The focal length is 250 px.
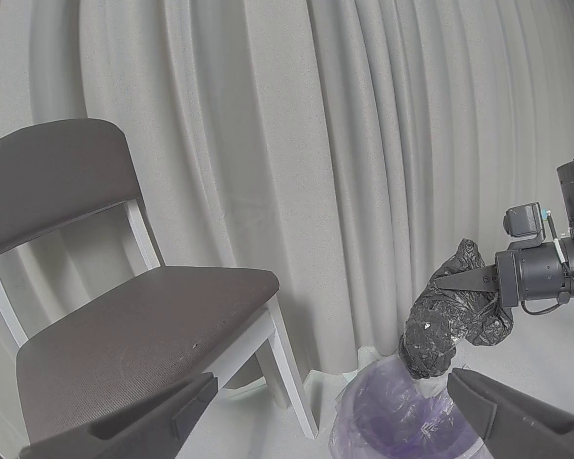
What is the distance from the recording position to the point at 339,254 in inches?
21.71

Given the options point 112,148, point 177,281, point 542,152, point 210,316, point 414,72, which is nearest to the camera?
point 210,316

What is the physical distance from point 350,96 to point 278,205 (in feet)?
0.964

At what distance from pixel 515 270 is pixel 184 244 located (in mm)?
573

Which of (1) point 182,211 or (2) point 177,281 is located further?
(1) point 182,211

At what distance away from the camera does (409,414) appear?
0.360m

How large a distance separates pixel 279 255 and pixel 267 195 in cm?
14.0

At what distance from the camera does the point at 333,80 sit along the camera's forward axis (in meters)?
0.523

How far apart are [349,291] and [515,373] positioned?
546 millimetres

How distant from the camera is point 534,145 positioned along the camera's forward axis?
0.726 meters

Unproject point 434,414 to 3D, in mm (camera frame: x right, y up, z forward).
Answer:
(260, -338, 334)

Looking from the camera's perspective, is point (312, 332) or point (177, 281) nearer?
point (177, 281)

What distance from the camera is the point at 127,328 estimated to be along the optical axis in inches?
11.82

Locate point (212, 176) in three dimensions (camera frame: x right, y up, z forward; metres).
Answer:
(-0.130, 0.093, 0.436)

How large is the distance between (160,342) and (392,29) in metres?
0.729

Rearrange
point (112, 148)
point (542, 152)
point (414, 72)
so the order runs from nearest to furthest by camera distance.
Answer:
point (112, 148) < point (414, 72) < point (542, 152)

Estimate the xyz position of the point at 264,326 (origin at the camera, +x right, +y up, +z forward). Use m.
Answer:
(-0.037, -0.150, 0.377)

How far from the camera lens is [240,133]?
481 millimetres

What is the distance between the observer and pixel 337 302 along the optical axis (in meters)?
0.585

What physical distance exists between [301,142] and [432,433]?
0.617 m

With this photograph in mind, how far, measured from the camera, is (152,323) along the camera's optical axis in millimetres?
300

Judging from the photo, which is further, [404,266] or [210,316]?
[404,266]

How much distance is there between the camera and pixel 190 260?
55.0 cm
